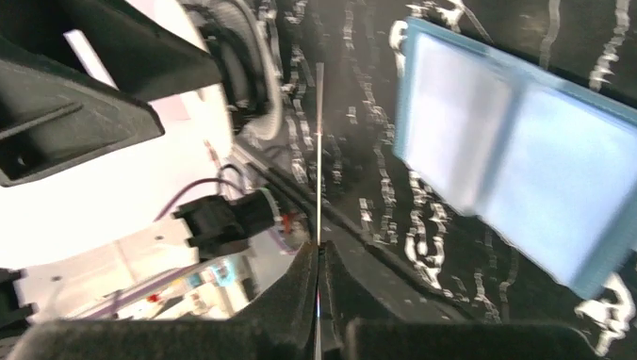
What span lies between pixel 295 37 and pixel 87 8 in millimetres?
192

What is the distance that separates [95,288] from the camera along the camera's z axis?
0.483 meters

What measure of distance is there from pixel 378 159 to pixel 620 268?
0.189 metres

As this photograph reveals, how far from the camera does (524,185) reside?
0.703 ft

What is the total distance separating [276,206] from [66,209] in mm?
433

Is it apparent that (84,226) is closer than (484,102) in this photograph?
No

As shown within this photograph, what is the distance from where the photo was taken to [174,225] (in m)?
0.542

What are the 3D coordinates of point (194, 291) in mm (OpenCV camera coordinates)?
(-412, 372, 1349)

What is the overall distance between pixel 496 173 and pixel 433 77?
0.066m

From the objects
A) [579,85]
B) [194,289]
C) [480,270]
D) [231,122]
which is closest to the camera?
[579,85]

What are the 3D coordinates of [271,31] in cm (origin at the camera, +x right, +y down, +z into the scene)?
(-4.7, -15.1, 42.1)

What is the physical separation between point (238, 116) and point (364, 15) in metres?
0.257

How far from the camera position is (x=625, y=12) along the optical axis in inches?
6.11

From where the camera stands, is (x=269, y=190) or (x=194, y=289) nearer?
(x=269, y=190)

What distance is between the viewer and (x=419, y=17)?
244 millimetres

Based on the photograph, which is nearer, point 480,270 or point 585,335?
point 585,335

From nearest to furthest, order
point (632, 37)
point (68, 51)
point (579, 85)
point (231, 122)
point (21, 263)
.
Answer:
point (632, 37) → point (579, 85) → point (68, 51) → point (231, 122) → point (21, 263)

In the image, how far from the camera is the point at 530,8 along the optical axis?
0.186m

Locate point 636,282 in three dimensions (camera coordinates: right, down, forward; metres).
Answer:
(0.154, 0.049, 0.192)

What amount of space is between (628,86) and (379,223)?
0.249 metres

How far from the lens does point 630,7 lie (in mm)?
153

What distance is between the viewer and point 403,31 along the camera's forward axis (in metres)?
0.260

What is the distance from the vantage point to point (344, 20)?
30.8 cm
